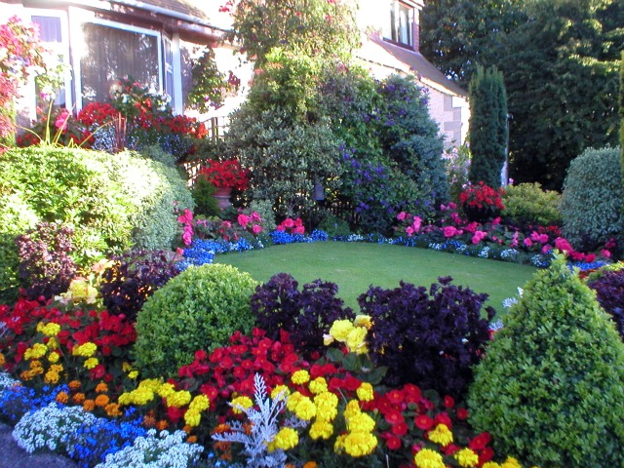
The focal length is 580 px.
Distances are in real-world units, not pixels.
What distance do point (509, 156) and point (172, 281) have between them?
22.0 meters

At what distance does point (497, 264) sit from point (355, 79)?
428 centimetres

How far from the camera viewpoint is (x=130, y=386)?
3.42 metres

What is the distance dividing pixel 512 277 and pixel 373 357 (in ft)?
14.9

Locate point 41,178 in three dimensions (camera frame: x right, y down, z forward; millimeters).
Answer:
(-2592, -528, 5590)

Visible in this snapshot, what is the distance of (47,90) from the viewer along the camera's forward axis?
27.7 feet

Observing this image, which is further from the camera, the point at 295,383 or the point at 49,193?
the point at 49,193

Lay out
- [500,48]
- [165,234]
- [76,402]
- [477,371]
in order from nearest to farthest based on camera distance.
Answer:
[477,371] → [76,402] → [165,234] → [500,48]

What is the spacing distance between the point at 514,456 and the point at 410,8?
2172cm

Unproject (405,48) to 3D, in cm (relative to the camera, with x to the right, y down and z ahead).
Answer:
(350, -698, 2192)

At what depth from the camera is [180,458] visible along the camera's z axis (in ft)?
8.75

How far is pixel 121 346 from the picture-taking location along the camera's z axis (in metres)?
3.80

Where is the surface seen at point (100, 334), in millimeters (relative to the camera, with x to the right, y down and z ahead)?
(-1384, 662, 3826)

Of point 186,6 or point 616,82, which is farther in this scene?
point 616,82

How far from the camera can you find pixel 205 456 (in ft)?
9.36

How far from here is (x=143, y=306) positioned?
3670 mm

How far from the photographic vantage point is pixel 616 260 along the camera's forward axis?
800cm

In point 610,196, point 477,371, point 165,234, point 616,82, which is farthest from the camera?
point 616,82

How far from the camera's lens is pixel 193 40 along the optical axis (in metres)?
13.0

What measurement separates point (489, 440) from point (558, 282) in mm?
763

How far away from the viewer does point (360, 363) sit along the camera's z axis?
316 centimetres

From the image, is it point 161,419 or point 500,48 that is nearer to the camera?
point 161,419

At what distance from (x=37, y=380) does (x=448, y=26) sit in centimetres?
2544
